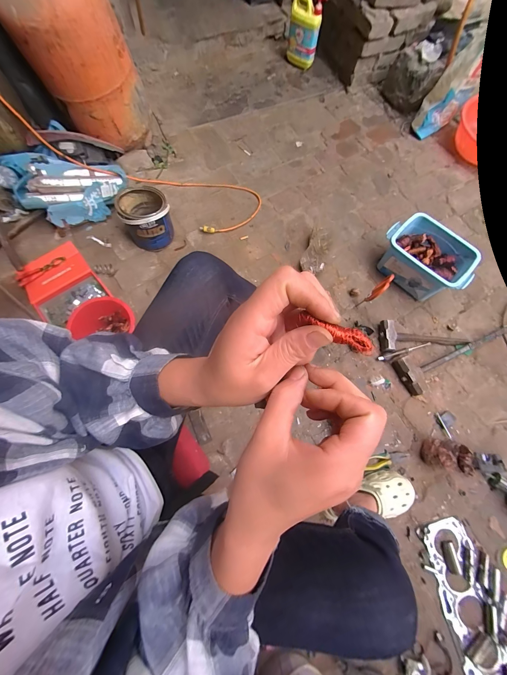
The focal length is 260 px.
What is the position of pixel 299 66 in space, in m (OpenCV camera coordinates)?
(0.215, -1.274, 1.199)

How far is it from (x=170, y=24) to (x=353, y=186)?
1147 mm

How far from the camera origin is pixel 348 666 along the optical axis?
59.3cm

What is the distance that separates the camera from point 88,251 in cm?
97.6

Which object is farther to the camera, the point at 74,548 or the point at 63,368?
the point at 63,368

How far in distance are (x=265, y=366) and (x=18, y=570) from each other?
0.695ft

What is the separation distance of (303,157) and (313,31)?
538 millimetres

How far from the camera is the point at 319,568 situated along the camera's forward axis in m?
0.32

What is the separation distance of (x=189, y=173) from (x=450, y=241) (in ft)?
3.32

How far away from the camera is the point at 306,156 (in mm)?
1108

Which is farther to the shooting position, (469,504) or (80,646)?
(469,504)

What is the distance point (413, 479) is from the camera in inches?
28.83

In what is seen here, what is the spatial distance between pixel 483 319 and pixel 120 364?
1118 mm

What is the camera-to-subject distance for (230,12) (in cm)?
115.5

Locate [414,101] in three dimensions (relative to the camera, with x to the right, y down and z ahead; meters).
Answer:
(0.701, -1.031, 1.116)

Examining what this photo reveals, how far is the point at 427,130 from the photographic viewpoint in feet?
3.62

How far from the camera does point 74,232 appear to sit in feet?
3.17

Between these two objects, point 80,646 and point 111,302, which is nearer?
point 80,646

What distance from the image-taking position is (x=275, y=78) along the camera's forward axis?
3.943 feet

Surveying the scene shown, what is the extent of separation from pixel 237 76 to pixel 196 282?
53.65 inches

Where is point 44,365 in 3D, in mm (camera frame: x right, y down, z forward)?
(-212, 29, 259)

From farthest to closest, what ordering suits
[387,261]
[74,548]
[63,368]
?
[387,261] > [63,368] > [74,548]

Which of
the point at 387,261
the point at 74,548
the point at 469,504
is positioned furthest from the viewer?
the point at 387,261
